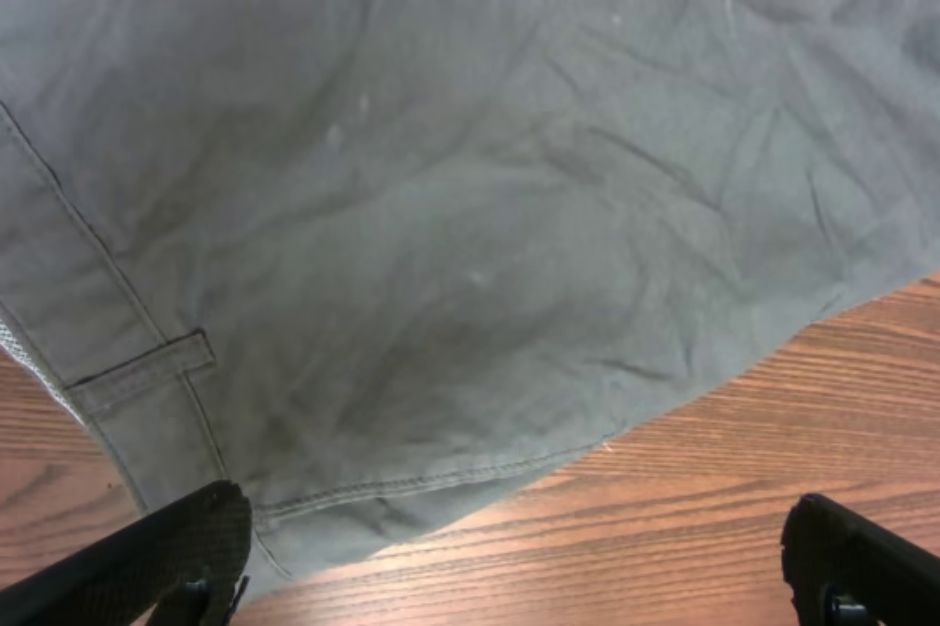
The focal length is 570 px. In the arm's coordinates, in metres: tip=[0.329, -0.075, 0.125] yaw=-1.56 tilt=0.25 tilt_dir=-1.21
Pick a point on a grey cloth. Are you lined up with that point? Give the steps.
Grey cloth: at (385, 237)
Spot straight below the gripper: (438, 276)
Error right in the picture ~ -0.018 m
Error up in the picture ~ 0.016 m
Picture right, in the arm's axes = (cos(yaw), sin(yaw)) = (cos(-1.56), sin(-1.56)) = (0.011, -1.000)
Picture up, in the arm's axes = (-sin(yaw), cos(yaw)) = (1.000, 0.011)
Move = error right * picture right + error up * picture up = -0.018 * (0.011, -1.000) + 0.016 * (1.000, 0.011) = (0.016, 0.018) m
Target = tip + move = (0.329, -0.075) + (0.016, 0.018) = (0.345, -0.057) m
Distance to move = sqrt(0.016**2 + 0.018**2) = 0.024 m
Lined up (within 0.02 m)? 0.024 >= 0.02, so no
